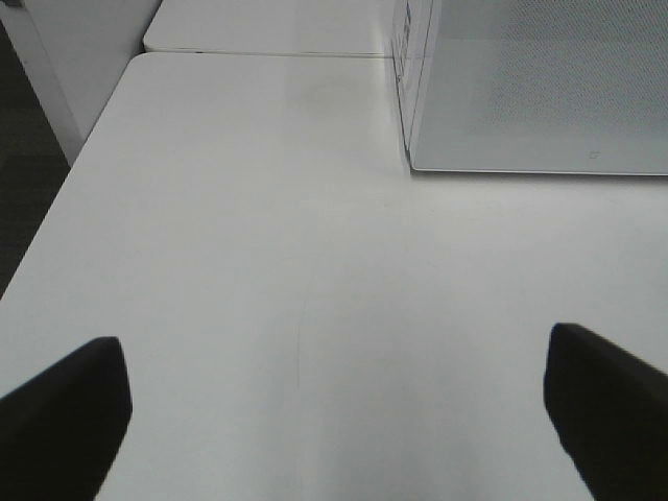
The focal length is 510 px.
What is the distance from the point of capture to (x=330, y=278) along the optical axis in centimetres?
45.2

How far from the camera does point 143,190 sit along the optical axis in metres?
0.53

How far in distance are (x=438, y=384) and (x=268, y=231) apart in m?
0.21

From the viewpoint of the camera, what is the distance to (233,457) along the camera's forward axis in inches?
13.72

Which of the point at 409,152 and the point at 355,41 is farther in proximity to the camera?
the point at 355,41

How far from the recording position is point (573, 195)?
1.721 feet

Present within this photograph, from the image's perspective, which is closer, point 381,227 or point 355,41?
point 381,227

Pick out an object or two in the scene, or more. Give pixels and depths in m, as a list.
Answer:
- microwave [543,94]: 0.465 m

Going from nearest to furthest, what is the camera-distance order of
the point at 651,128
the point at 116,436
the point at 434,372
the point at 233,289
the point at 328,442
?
the point at 116,436 < the point at 328,442 < the point at 434,372 < the point at 233,289 < the point at 651,128

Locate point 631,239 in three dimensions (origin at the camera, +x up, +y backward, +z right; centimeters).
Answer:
(-1.1, -48.6, 28.0)

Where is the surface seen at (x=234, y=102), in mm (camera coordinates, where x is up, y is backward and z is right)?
(154, -635, -120)

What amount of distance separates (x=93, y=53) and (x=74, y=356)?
58.6 cm

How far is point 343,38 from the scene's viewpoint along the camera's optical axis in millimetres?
747

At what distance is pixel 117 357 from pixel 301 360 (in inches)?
11.51

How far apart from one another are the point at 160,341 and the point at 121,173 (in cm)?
21.8

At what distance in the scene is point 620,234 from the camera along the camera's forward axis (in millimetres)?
490

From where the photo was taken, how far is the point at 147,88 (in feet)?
2.15

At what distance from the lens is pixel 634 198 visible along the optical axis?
0.52m
